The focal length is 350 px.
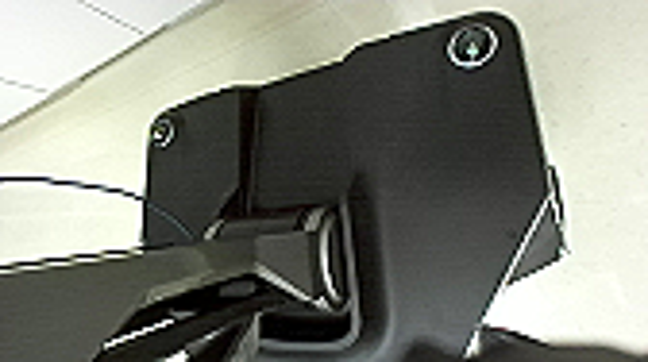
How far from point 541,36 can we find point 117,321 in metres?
0.75

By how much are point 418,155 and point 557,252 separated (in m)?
0.20

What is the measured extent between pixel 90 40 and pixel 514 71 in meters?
1.02

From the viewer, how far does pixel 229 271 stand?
296mm

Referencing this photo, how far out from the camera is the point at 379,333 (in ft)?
1.33

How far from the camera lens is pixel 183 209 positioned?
0.60 meters

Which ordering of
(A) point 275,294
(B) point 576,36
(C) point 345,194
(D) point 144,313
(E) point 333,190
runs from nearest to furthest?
(D) point 144,313
(A) point 275,294
(C) point 345,194
(E) point 333,190
(B) point 576,36

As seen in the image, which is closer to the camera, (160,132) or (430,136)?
(430,136)

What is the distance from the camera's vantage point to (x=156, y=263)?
0.771 feet

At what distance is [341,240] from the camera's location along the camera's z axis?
1.339 ft

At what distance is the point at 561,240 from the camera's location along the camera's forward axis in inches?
15.94

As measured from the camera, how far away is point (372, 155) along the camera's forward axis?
452mm

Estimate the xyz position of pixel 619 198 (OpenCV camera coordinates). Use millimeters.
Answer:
(483, 30, 567)

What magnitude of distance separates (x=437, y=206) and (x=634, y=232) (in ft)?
1.29

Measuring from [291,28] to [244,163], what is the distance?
1.468 ft

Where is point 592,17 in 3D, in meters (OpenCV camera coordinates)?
(0.465, -0.283, 0.600)

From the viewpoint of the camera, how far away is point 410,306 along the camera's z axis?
0.40 m

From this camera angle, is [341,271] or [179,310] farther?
[341,271]

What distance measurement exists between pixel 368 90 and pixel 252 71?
50.6 cm

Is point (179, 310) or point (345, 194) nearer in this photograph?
point (179, 310)

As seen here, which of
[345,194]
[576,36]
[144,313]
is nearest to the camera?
[144,313]

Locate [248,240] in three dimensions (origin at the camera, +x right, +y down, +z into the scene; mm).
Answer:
(-69, 56, 324)

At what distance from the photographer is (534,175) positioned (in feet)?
1.25
